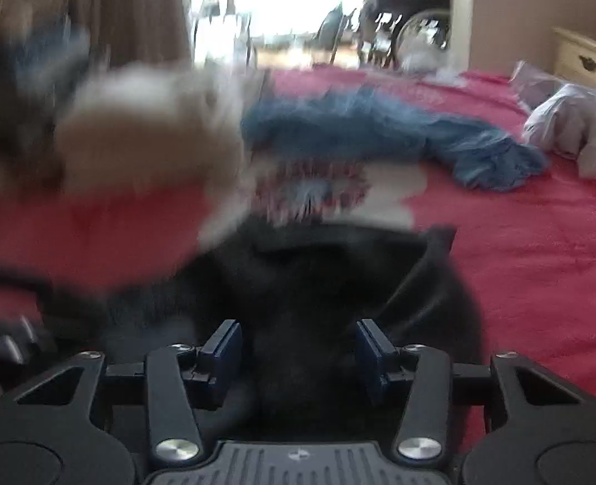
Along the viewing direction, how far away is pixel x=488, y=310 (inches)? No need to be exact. 11 inches or so.
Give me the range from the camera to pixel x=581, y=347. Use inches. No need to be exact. About 10 inches.
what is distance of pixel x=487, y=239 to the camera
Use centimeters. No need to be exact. Roughly 36 centimeters.
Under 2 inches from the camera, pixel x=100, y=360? No.
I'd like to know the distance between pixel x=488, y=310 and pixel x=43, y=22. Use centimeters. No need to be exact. My estimate is 62 centimeters.
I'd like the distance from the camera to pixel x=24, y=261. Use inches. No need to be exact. 14 inches, roughly.
